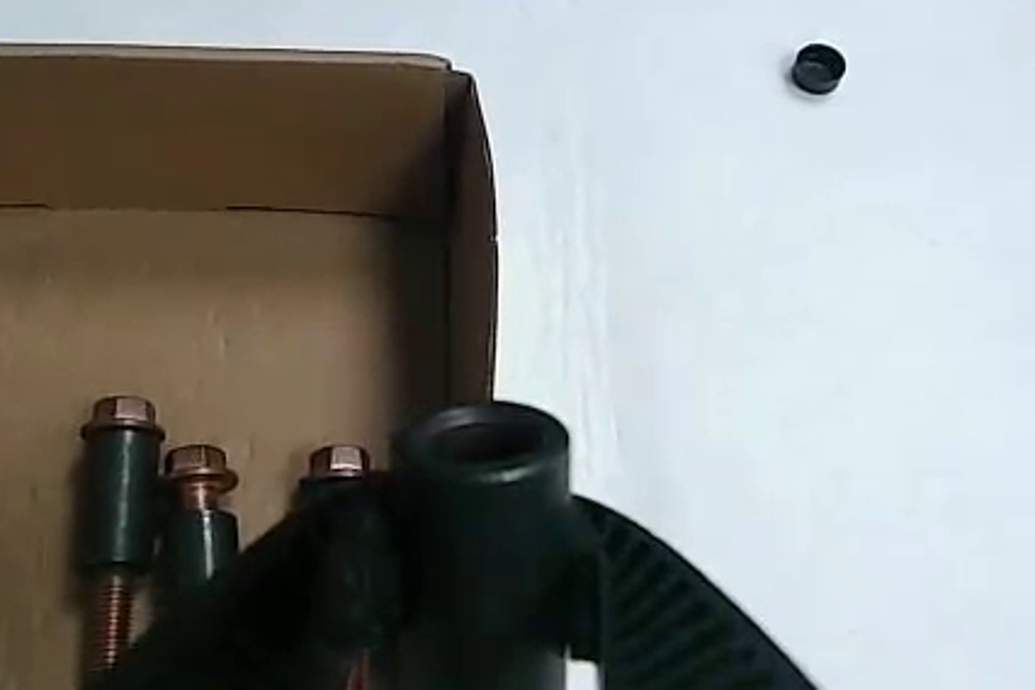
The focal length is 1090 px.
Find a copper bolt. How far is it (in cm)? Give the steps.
Position in the image: (198, 470)
Opposite edges: (166, 477), (236, 477)
Span in pixels = 236 - 166 = 70 px
Physical span ≈ 1.6 cm
Distance = focal length × physical span / span in pixels = 1090 × 1.6 / 70 = 24.9 cm
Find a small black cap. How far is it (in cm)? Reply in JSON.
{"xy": [819, 69], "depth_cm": 34.1}
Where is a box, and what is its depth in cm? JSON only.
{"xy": [20, 229], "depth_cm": 30.7}
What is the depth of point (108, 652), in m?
0.256
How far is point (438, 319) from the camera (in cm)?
30.1
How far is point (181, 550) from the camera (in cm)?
25.9
